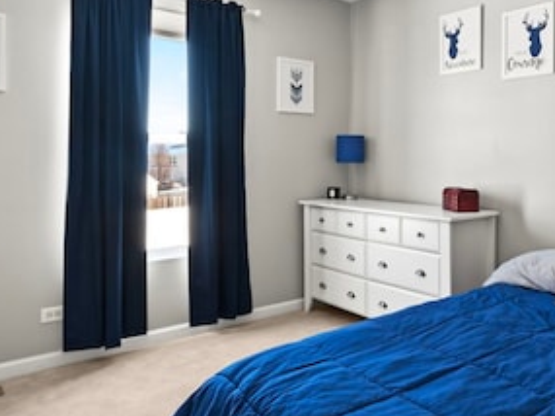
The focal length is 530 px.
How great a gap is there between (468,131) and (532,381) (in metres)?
2.21

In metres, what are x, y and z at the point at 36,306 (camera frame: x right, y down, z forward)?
(-1.33, 0.53, 3.28)

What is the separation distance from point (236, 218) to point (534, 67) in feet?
7.25

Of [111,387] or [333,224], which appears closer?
[111,387]

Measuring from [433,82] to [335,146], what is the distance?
99 centimetres

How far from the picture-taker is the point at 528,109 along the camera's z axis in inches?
118

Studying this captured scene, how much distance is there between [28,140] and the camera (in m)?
3.15

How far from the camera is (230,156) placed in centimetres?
377

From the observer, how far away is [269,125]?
399 centimetres

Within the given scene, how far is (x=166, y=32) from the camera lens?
3.61 metres

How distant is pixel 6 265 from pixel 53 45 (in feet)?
4.11

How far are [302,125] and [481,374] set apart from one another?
9.35ft

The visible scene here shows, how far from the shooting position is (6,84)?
3.06 meters

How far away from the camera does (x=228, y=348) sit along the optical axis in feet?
11.5

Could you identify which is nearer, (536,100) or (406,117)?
(536,100)

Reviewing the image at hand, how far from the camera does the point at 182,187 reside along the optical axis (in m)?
3.75

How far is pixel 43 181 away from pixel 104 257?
0.55 metres

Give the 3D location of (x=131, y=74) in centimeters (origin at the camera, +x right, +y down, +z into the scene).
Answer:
(-86, -83, 332)

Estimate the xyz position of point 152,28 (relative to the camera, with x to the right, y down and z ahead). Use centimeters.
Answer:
(-79, -119, 350)

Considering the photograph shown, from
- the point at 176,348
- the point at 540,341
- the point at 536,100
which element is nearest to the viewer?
the point at 540,341

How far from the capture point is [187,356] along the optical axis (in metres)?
3.40

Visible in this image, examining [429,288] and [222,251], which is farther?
[222,251]

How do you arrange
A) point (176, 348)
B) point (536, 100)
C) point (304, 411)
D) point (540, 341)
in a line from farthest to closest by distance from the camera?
point (176, 348)
point (536, 100)
point (540, 341)
point (304, 411)
